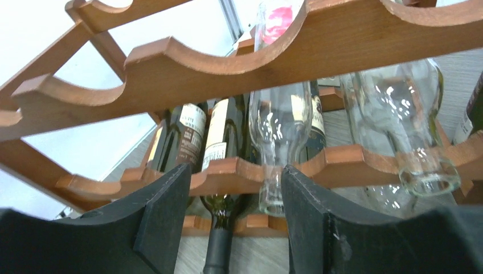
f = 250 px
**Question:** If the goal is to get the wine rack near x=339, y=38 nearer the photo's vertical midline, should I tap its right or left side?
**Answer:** right

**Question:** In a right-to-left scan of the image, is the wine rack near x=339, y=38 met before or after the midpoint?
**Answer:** before

